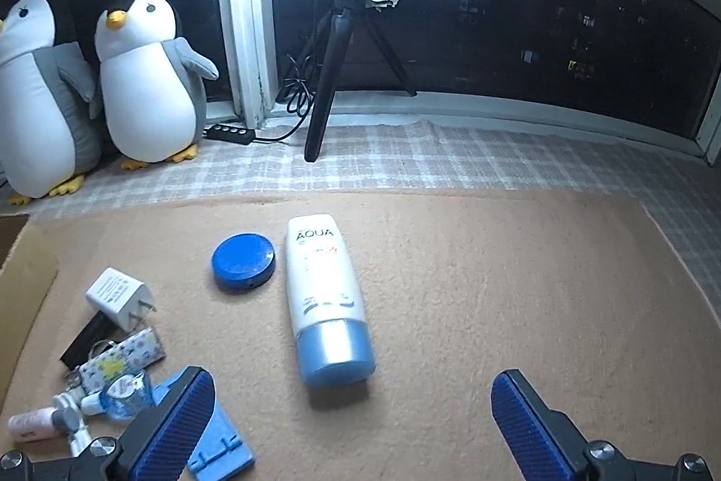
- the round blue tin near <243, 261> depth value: 26 centimetres.
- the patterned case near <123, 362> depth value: 21 centimetres.
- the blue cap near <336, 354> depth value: 20 centimetres.
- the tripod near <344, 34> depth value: 31 centimetres.
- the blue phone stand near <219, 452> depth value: 18 centimetres.
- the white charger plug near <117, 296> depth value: 23 centimetres.
